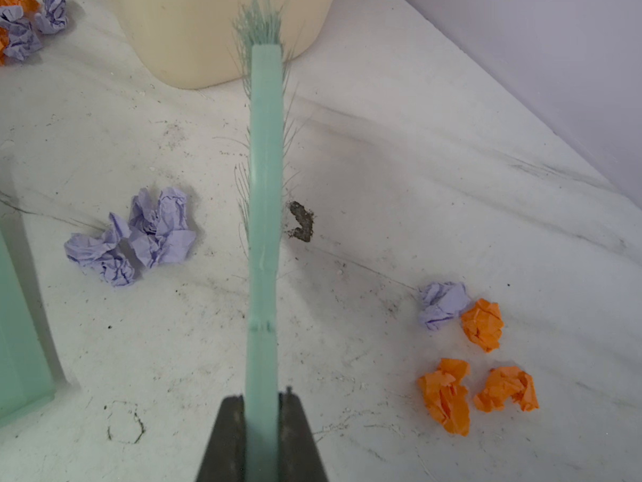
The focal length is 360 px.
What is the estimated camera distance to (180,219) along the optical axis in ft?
0.788

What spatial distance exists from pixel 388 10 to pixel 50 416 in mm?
452

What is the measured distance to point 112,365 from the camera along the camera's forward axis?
0.681 ft

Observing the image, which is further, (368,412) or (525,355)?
(525,355)

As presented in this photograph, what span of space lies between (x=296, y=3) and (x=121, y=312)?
0.246 meters

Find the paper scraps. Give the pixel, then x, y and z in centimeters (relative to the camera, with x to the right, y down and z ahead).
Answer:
(160, 229), at (-10.9, -0.7, 22.8)

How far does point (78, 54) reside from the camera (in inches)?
10.44

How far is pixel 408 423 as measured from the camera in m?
0.257

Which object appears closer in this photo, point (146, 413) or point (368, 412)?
point (146, 413)

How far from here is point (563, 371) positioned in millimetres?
308

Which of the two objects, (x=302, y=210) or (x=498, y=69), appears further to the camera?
(x=498, y=69)

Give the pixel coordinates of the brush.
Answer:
(263, 177)

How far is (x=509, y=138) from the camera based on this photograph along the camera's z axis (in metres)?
0.378

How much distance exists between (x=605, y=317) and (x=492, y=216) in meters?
0.109

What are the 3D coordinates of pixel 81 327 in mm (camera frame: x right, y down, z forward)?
(-150, 51, 207)

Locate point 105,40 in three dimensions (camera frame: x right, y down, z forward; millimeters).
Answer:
(-191, -166, 277)

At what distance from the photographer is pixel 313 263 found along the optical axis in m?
0.272

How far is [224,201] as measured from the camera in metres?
0.266

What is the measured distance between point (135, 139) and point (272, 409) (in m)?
0.247
